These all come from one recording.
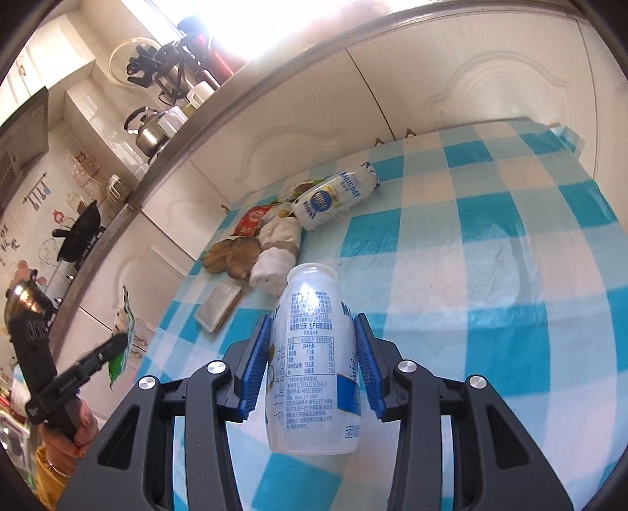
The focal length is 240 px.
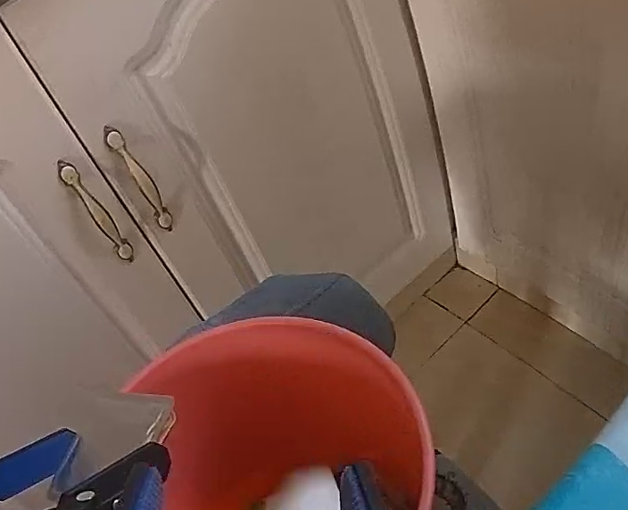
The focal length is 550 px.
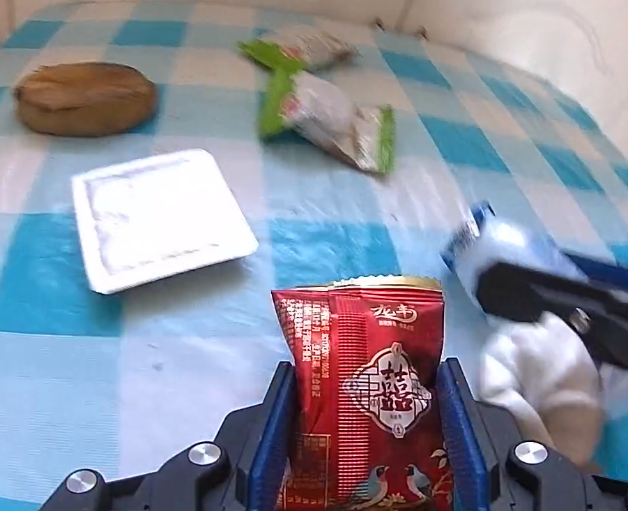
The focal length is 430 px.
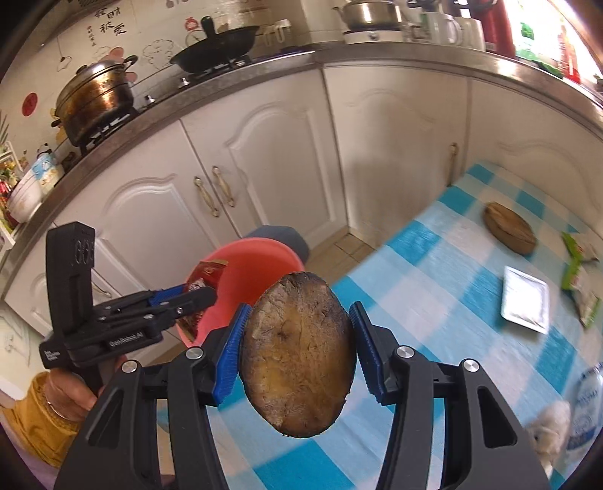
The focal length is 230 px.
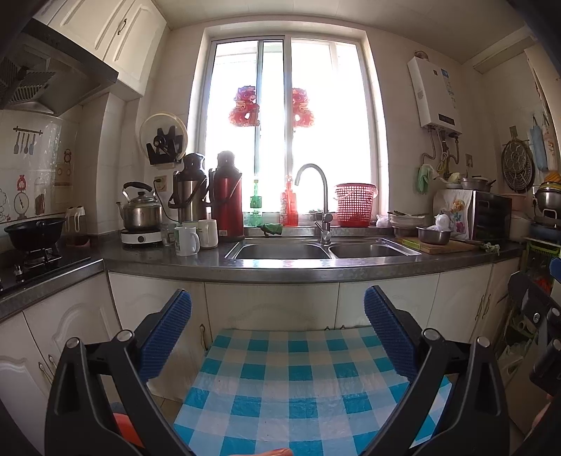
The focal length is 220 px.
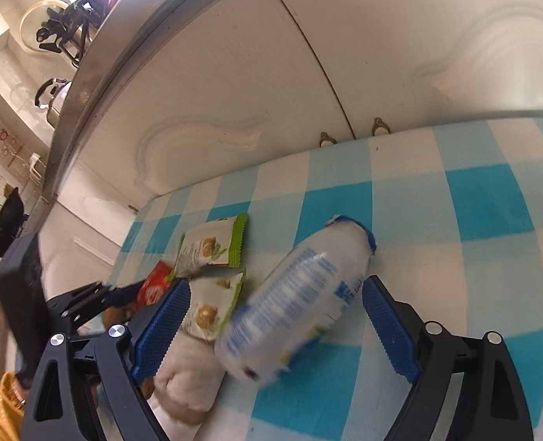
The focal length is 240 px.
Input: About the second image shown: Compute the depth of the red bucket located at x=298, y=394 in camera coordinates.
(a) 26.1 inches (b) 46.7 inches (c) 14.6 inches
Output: c
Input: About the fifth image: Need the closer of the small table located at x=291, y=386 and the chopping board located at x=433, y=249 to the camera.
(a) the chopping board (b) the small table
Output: b
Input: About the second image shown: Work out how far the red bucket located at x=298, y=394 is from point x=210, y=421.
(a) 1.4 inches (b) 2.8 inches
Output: b
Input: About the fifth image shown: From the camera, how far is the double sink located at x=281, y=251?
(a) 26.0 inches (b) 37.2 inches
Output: b
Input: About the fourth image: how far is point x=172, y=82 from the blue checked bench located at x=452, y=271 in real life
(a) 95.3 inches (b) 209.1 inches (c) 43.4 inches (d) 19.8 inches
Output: c
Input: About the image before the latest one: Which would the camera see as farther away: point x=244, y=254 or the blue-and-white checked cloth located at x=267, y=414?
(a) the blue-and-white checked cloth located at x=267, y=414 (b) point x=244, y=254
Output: b
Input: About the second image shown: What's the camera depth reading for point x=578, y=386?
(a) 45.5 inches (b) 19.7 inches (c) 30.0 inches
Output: c
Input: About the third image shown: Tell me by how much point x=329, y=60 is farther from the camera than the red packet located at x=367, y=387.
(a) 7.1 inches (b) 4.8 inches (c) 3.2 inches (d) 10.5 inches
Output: a
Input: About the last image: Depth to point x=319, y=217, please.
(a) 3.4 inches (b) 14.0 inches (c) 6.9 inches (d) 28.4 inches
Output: c
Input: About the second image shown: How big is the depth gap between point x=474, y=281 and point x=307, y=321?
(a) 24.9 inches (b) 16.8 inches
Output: a
